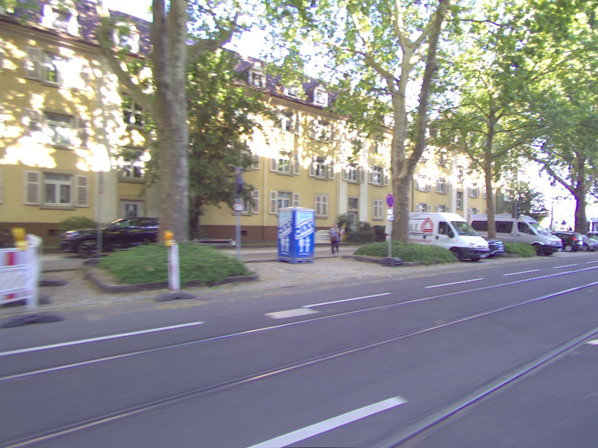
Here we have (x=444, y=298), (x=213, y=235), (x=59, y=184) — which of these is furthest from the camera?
(x=213, y=235)

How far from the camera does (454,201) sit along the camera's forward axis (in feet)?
134

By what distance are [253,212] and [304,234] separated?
35.7 feet

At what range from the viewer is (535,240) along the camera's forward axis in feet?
74.8

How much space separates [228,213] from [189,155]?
6542 millimetres

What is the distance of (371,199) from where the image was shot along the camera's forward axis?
32.9 meters

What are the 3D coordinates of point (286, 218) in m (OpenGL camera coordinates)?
(-0.50, 0.23, -15.40)

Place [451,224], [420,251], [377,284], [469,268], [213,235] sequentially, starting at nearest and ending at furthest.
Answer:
1. [377,284]
2. [469,268]
3. [420,251]
4. [451,224]
5. [213,235]

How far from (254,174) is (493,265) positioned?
53.8ft

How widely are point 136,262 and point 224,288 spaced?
217 centimetres

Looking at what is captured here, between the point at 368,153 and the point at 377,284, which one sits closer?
the point at 377,284

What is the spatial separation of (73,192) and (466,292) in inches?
759

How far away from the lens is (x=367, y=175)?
32.5 m

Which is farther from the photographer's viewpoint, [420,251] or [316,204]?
[316,204]

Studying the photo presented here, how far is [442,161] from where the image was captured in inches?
1560

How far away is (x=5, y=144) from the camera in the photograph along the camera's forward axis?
18.0 m

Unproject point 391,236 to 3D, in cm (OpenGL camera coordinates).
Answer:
(445, -59, -1741)

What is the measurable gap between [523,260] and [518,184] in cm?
3273

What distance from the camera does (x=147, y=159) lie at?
70.7 ft

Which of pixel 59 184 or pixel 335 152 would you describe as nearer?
pixel 59 184

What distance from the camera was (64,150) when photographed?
1935 centimetres

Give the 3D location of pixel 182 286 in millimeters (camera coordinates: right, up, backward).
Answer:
(-2828, -1488, -9175)

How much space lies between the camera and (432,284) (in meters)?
9.63
